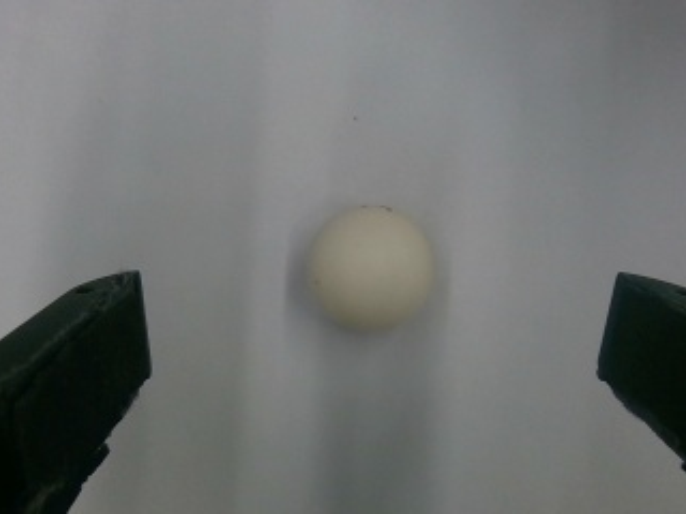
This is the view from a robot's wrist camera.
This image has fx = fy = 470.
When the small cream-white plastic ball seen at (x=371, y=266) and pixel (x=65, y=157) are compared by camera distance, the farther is pixel (x=65, y=157).
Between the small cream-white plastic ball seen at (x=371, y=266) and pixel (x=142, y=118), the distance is 11.7 centimetres.
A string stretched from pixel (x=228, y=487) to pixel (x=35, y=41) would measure 19.6 centimetres.
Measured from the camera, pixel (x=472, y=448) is 16.4 centimetres away.
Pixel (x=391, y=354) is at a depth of 16.9 centimetres.
